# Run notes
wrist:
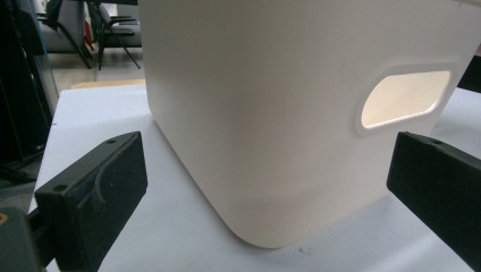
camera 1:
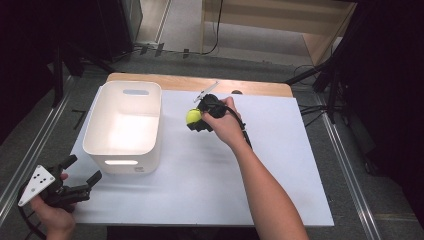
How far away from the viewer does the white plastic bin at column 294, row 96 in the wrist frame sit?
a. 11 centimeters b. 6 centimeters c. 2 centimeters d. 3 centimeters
a.
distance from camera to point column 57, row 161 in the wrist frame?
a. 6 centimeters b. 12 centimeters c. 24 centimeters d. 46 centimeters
c.
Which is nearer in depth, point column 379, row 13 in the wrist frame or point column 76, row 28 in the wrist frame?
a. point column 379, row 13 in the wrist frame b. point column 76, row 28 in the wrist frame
a.
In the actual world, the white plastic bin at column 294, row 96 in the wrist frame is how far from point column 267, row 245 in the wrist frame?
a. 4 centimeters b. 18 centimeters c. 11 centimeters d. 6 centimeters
c.
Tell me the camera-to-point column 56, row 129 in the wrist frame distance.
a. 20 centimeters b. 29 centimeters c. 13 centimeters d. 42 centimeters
b.
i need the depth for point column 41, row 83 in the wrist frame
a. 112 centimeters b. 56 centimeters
a.
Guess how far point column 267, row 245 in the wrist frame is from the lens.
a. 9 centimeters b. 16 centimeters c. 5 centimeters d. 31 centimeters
b.
